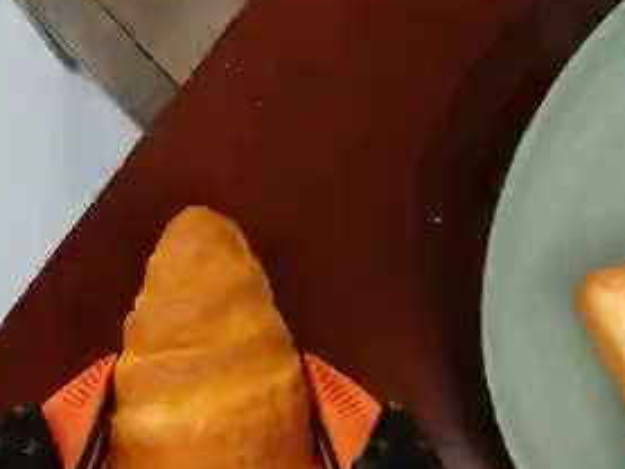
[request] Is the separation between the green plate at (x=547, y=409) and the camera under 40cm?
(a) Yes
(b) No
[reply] a
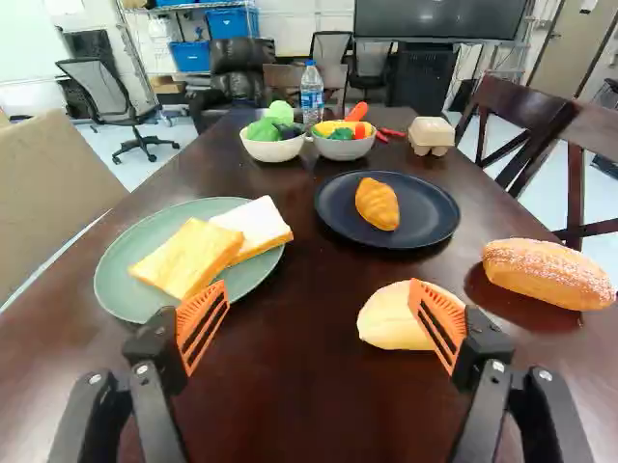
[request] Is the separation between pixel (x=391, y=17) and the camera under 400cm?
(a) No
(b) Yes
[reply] b
